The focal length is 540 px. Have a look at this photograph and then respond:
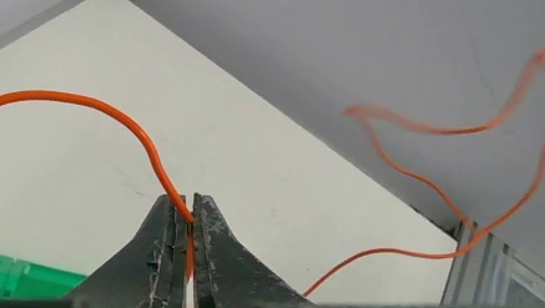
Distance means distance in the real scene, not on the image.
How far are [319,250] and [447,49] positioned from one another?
0.319m

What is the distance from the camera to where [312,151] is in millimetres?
859

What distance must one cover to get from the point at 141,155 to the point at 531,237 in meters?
0.606

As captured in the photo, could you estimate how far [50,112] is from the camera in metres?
0.686

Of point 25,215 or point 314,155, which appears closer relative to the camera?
point 25,215

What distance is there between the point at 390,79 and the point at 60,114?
0.473 m

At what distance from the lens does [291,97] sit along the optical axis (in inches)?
35.88

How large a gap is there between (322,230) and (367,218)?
3.36 inches

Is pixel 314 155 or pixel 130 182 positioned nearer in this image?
pixel 130 182

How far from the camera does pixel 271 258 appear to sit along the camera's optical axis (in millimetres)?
710

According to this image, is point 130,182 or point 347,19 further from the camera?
point 347,19

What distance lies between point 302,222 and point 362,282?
0.365 feet

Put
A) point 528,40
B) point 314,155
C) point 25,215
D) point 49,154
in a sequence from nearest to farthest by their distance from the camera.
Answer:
point 25,215 < point 49,154 < point 528,40 < point 314,155

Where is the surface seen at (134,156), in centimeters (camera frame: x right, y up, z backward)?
(-18.5, -0.3, -70.6)

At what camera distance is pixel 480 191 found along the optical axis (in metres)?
0.874

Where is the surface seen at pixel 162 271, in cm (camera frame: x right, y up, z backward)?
(-1.8, -2.0, -8.9)

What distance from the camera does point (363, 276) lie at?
0.762 metres

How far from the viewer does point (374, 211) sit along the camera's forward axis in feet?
2.761

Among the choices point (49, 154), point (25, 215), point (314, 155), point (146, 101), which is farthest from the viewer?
point (314, 155)

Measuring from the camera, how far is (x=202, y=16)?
892 mm

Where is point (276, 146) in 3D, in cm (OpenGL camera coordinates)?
(0.3, 1.2, -83.2)

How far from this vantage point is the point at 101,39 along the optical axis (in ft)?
2.636

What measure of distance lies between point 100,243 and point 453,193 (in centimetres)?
55.9
